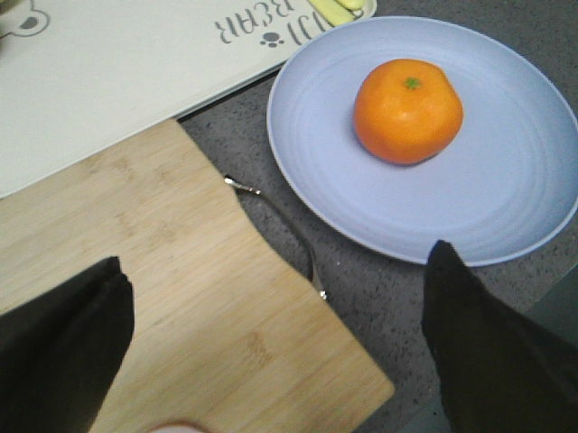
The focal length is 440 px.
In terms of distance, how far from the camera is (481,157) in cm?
34.3

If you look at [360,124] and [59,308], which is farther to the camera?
[360,124]

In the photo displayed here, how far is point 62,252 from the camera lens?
0.27 m

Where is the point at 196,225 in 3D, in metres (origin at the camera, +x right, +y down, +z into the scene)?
(-0.060, 0.019, 0.286)

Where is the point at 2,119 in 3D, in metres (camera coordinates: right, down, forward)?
(-0.218, -0.058, 0.338)

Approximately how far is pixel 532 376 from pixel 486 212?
10.51 inches

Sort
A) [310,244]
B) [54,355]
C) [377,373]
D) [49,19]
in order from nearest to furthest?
1. [54,355]
2. [377,373]
3. [310,244]
4. [49,19]

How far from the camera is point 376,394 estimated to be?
0.785ft

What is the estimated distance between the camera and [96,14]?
40.4cm

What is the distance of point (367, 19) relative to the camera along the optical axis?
371mm

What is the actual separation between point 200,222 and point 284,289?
0.229 feet

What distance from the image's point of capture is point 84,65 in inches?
14.62

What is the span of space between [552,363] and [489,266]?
0.25 metres

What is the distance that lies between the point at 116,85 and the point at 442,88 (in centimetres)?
25.1

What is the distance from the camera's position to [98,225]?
28.3cm

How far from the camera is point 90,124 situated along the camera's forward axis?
34.0 centimetres

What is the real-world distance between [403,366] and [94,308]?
8.59 inches

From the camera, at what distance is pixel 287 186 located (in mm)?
324

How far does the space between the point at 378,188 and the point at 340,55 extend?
125mm

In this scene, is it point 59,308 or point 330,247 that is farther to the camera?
point 330,247

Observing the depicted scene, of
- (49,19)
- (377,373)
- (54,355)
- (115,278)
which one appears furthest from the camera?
(49,19)

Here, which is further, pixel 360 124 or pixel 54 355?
pixel 360 124

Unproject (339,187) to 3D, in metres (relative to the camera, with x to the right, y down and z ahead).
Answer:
(0.036, -0.007, 0.324)
